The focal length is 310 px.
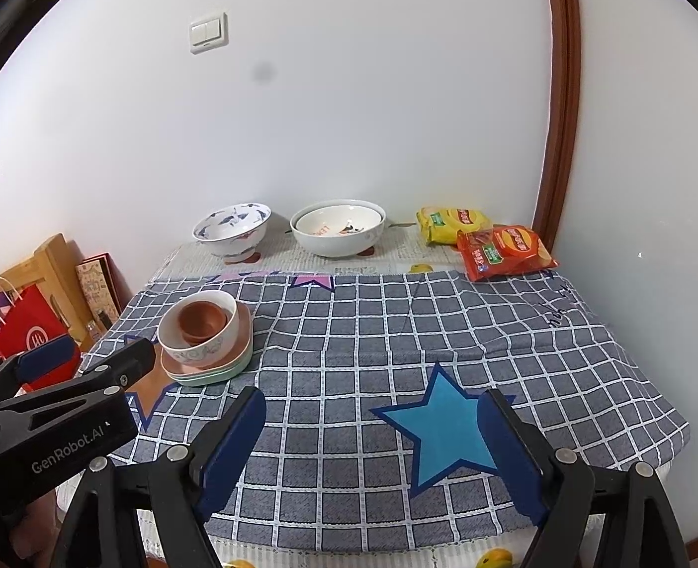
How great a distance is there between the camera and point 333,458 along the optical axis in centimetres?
28.6

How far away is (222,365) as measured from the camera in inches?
14.20

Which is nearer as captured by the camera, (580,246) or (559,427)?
(559,427)

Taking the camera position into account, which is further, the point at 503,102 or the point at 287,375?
the point at 503,102

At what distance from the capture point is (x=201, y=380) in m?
0.36

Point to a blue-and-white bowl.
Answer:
(231, 234)

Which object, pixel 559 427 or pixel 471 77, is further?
pixel 471 77

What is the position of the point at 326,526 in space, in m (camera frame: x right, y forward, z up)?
(-0.026, 0.223, -0.227)

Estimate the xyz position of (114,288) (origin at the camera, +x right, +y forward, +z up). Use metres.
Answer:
(-0.756, 0.770, 0.003)

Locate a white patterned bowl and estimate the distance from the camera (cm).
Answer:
[202,351], 34.1 cm

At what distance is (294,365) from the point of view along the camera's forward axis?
0.38 meters

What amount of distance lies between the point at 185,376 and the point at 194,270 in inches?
13.41

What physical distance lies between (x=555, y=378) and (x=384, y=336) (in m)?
0.25

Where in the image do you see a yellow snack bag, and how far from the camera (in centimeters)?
(450,224), 61.9 centimeters

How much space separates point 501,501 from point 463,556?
2.79 inches

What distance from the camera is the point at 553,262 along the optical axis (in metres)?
0.51

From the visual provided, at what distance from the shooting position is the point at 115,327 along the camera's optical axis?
466 millimetres

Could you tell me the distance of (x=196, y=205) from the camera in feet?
2.30

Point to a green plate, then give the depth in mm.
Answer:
[239,366], 370 mm

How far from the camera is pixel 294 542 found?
0.683 feet

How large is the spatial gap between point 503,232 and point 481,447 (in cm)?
41.6
